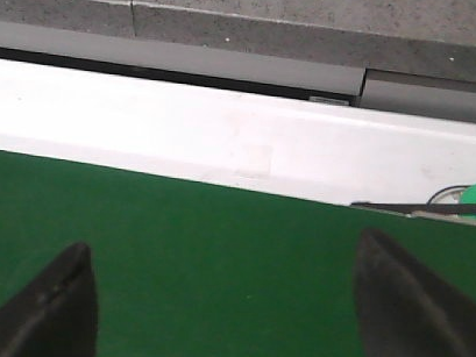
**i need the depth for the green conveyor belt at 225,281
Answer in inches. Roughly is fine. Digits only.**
14

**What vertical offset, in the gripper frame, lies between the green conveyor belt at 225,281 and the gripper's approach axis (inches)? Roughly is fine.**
6 down

